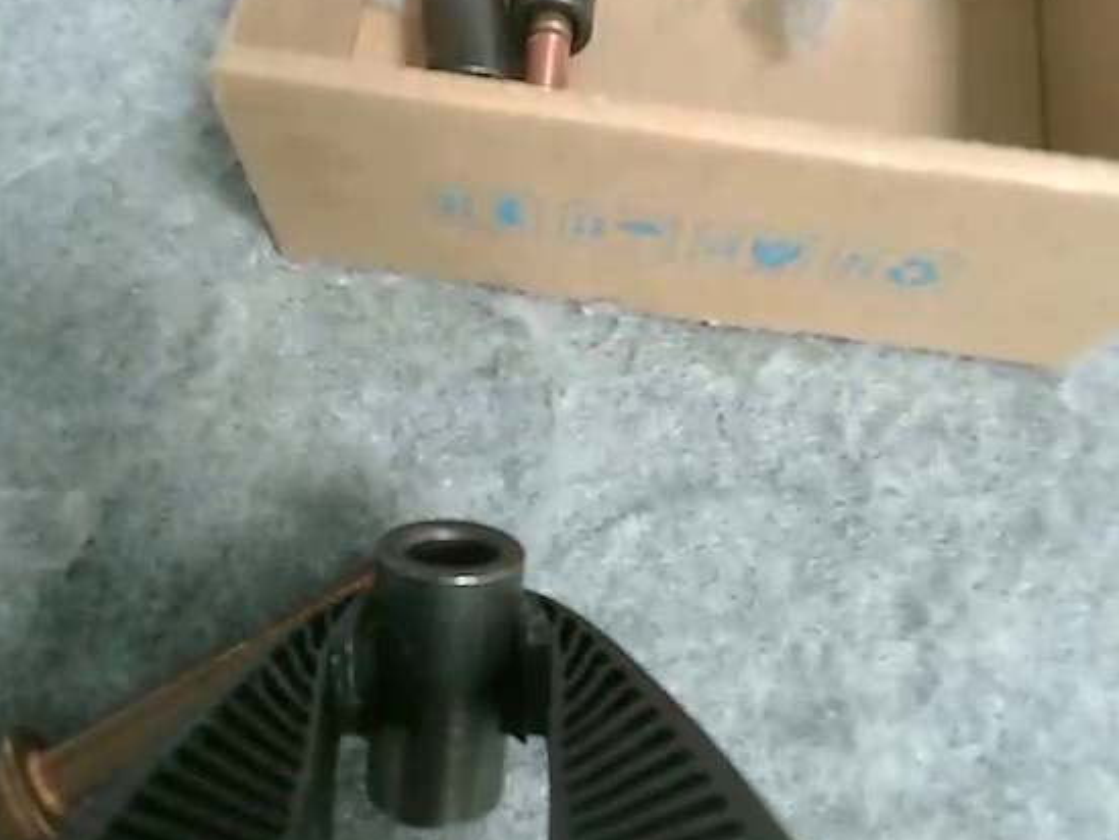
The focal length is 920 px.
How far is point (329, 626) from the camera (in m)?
0.114
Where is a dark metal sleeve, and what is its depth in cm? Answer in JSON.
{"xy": [441, 616], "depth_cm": 11.1}
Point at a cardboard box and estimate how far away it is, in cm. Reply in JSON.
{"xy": [871, 186], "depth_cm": 13.3}
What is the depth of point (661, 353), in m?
0.173
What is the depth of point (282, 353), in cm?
17.3
